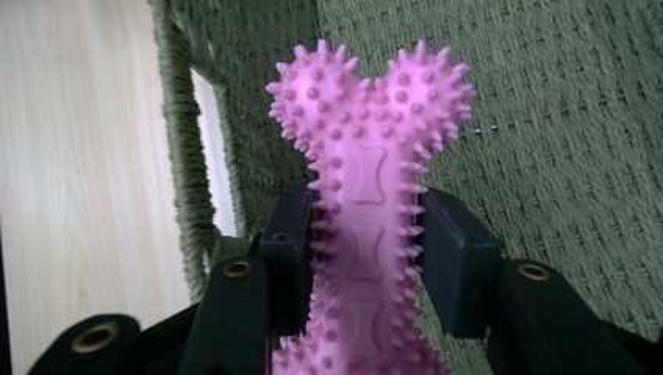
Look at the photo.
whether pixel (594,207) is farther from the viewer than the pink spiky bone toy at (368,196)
yes
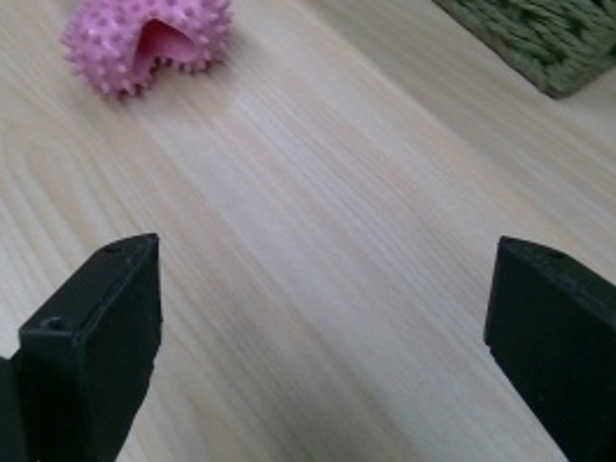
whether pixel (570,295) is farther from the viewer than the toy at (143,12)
no
